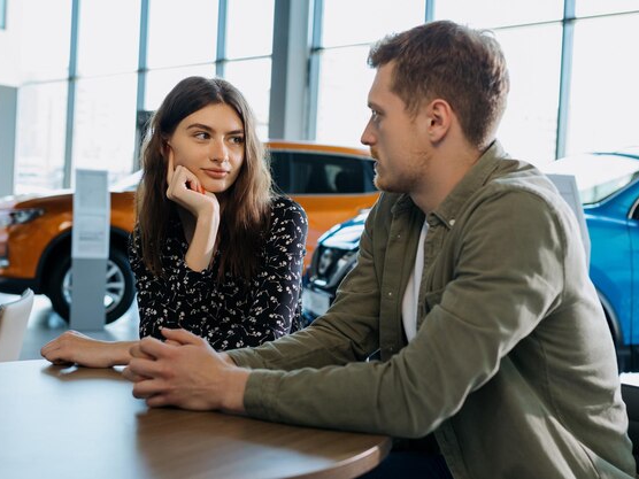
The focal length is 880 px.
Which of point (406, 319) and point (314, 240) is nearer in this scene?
point (406, 319)

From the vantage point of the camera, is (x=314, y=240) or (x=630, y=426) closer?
(x=630, y=426)

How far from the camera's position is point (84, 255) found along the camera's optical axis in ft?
21.4

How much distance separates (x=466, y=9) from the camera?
8.48m

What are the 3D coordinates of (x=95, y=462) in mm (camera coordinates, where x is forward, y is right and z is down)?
(1164, -296, 296)

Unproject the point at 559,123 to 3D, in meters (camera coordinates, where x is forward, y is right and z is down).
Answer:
(7.69, 2.09, -1.01)

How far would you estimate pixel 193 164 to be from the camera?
2500mm

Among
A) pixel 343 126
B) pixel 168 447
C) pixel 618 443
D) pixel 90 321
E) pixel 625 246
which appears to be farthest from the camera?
pixel 343 126

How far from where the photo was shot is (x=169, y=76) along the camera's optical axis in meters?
12.3

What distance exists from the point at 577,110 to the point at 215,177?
5786 mm

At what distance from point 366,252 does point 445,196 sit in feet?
0.95

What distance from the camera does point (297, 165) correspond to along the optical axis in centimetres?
698

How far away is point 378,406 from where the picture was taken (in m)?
1.34

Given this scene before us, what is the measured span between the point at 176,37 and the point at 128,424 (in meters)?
11.5

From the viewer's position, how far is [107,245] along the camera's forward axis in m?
6.60

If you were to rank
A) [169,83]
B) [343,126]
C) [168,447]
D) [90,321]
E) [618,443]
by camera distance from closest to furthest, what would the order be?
[168,447], [618,443], [90,321], [343,126], [169,83]

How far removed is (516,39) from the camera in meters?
8.05

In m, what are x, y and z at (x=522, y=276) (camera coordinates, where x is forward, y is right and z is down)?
(1.36, 0.31, 0.06)

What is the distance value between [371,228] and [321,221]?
4.95 m

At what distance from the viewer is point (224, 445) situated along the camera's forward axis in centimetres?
126

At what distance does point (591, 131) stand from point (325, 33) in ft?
12.5

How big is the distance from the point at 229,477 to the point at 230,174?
1.48 m

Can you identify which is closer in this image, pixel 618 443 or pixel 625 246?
pixel 618 443
